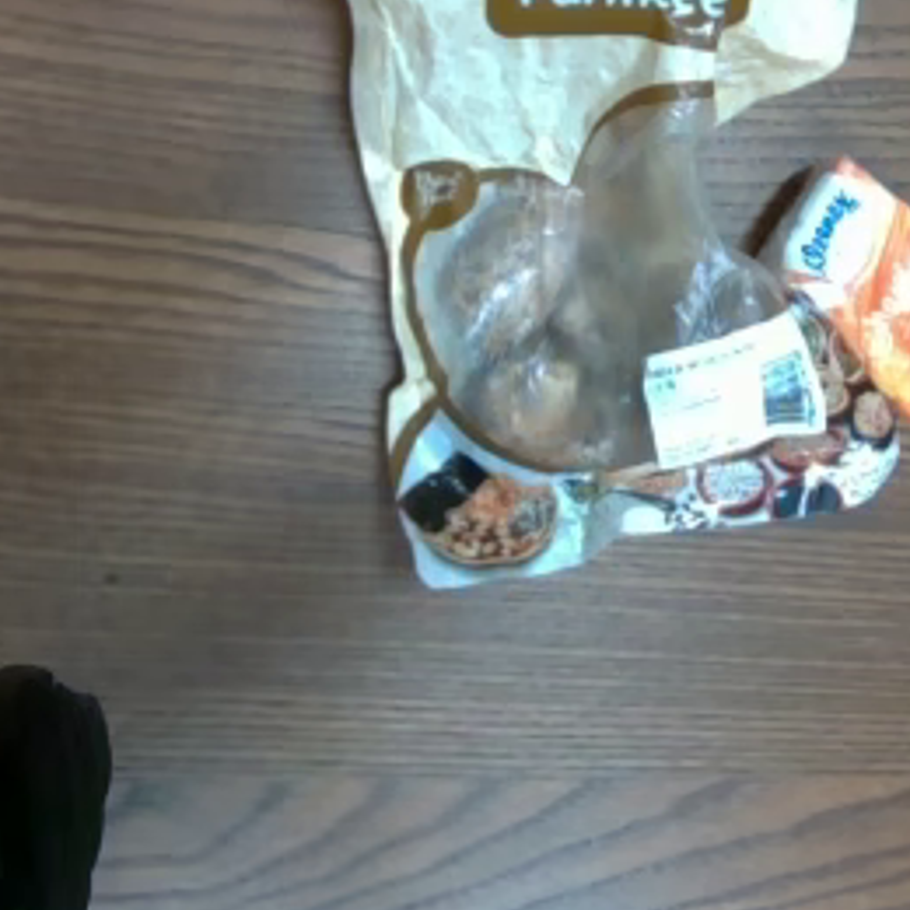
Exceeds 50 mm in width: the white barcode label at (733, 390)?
No
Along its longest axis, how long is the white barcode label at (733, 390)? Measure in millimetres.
Approx. 47 mm
